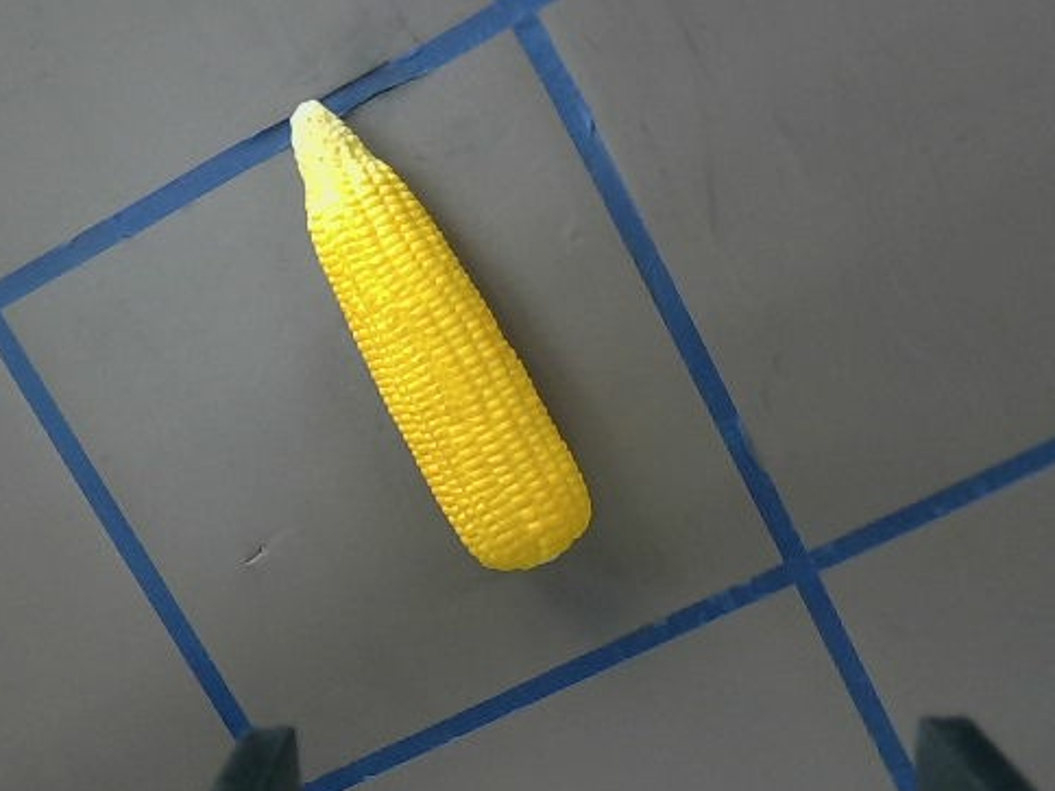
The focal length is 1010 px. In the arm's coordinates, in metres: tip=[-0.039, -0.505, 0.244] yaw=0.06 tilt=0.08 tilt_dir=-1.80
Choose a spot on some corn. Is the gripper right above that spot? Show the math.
Corn: pixel (467, 412)
Going straight down, the gripper lands at: (566, 419)
Offset right in the image ≈ -0.035 m
Offset up in the image ≈ 0.012 m
Image right, in the arm's axes = (cos(yaw), sin(yaw)) = (cos(0.06), sin(0.06)) = (0.998, 0.060)
Image up, in the arm's axes = (-sin(yaw), cos(yaw)) = (-0.060, 0.998)
Move = offset right × image right + offset up × image up = -0.035 × (0.998, 0.060) + 0.012 × (-0.060, 0.998) = (-0.036, 0.010) m
New position = tip + move = (-0.039, -0.505) + (-0.036, 0.010) = (-0.075, -0.495) m
Distance to move = √((-0.036)² + 0.010²) = 0.037 m
Lined up (within 0.02 m)? 0.037 ≥ 0.02, so no
